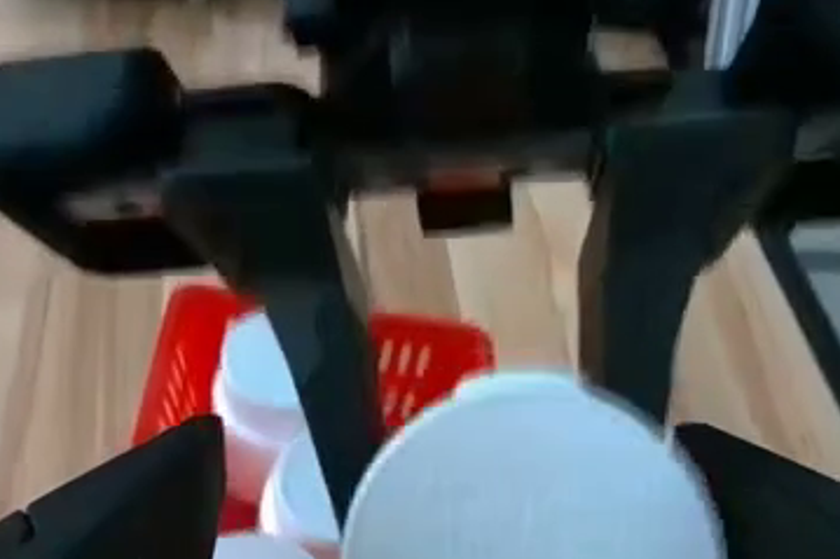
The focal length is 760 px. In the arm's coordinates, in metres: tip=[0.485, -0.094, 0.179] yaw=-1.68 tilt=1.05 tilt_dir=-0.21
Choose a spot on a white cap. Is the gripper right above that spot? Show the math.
White cap: pixel (532, 546)
Spot straight below the gripper: (461, 461)
Offset right in the image ≈ 0.004 m
Offset up in the image ≈ -0.019 m
Image right, in the arm's axes = (cos(yaw), sin(yaw)) = (cos(-1.68), sin(-1.68)) = (-0.109, -0.994)
Image up, in the arm's axes = (-sin(yaw), cos(yaw)) = (0.994, -0.109)
Move = offset right × image right + offset up × image up = 0.004 × (-0.109, -0.994) + (-0.019) × (0.994, -0.109) = (-0.019, -0.002) m
New position = tip + move = (0.485, -0.094) + (-0.019, -0.002) = (0.466, -0.096) m
Length of the move = √((-0.019)² + (-0.002)²) = 0.019 m
Lined up (within 0.02 m)? 0.019 < 0.02, so yes
